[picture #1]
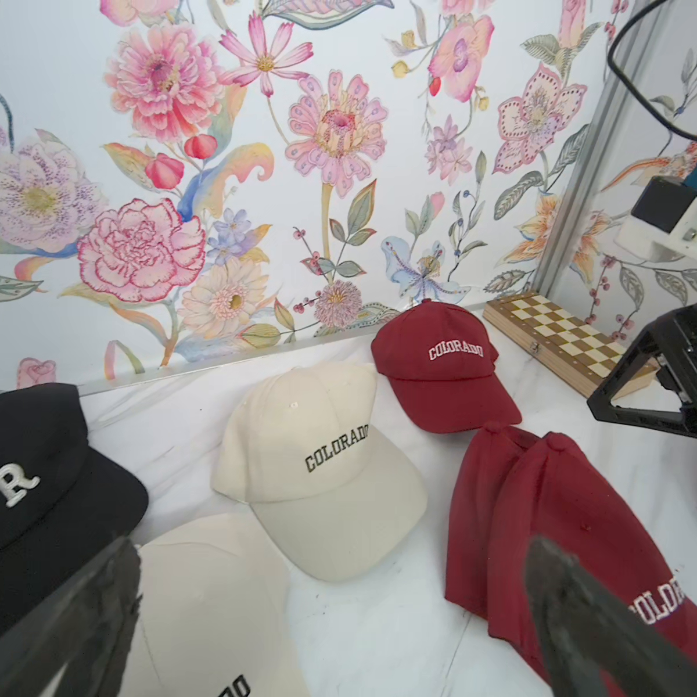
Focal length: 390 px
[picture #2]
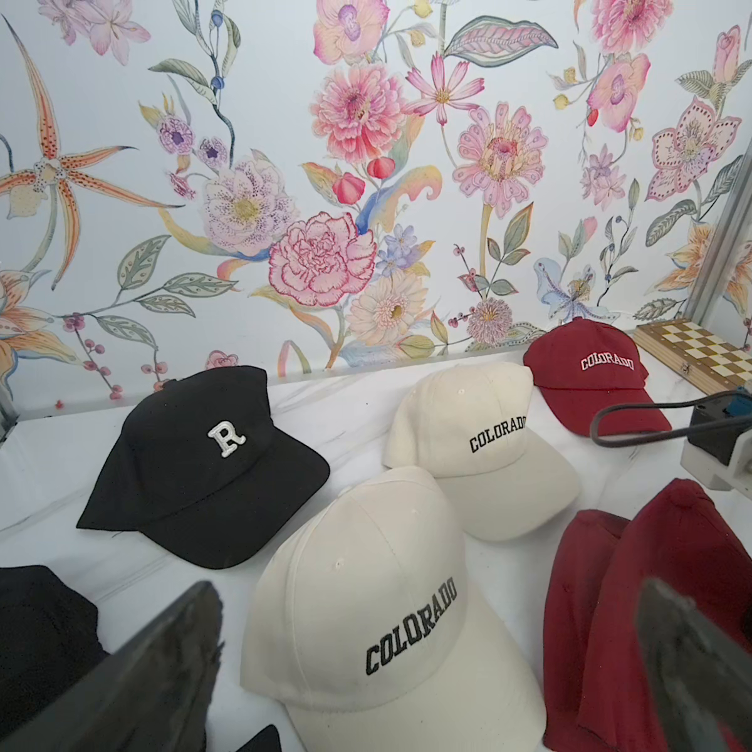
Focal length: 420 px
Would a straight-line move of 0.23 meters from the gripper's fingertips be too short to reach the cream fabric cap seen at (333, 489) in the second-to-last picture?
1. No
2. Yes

2.

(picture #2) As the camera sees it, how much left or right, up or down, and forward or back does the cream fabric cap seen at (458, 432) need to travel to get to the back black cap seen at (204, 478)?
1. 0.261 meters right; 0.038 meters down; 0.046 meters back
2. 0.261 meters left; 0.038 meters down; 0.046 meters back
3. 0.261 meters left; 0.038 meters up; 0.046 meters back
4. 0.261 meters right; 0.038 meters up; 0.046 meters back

2.

